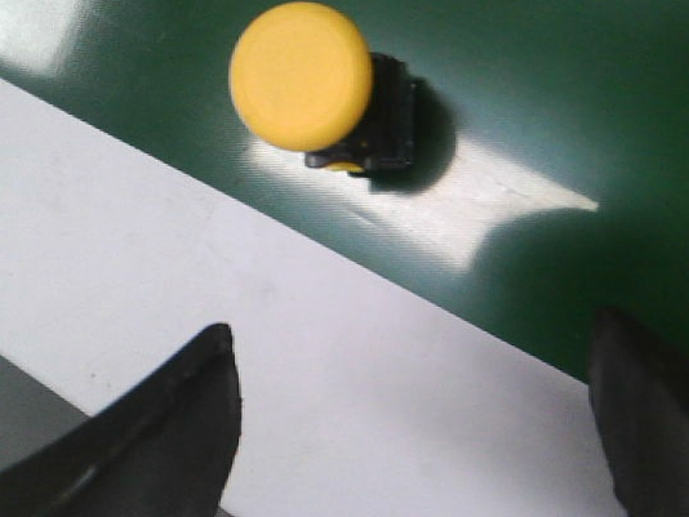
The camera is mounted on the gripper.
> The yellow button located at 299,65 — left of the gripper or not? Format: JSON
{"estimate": true}
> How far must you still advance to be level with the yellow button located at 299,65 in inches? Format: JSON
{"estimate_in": 2.2}
